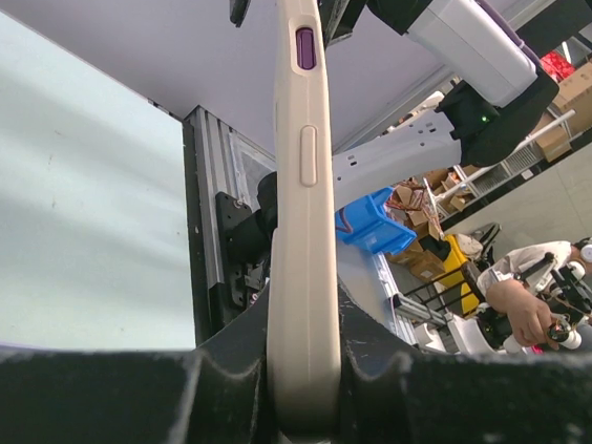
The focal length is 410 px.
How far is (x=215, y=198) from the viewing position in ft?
2.044

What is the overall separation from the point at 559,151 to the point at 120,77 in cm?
431.3

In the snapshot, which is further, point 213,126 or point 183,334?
point 213,126

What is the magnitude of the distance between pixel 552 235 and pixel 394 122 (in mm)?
4089

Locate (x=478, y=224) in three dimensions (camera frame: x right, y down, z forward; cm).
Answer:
(194.0, 2.3, 427.9)

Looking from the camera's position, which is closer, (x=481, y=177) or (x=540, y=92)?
(x=540, y=92)

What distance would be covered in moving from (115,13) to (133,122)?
173 mm

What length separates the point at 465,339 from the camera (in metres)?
1.052

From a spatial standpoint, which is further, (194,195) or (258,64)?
(258,64)

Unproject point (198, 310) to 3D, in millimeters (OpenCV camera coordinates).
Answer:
(-113, 103, 481)

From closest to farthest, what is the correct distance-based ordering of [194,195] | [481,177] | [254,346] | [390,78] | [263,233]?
1. [254,346]
2. [263,233]
3. [194,195]
4. [390,78]
5. [481,177]

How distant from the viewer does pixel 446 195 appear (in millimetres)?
4162

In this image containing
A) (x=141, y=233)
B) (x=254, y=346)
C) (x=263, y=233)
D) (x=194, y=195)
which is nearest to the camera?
(x=254, y=346)

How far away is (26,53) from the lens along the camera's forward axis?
0.508 m

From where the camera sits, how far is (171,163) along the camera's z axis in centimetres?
61.0

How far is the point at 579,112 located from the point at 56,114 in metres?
4.408

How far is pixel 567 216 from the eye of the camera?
4041 millimetres

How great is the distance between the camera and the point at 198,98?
0.758 metres

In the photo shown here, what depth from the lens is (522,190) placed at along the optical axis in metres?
4.078

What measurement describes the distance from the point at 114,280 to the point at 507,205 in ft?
14.556

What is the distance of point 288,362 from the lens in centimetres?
6.7

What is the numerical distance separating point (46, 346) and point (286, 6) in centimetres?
33.4

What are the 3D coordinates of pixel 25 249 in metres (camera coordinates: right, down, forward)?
(-0.237, 0.024, 0.365)
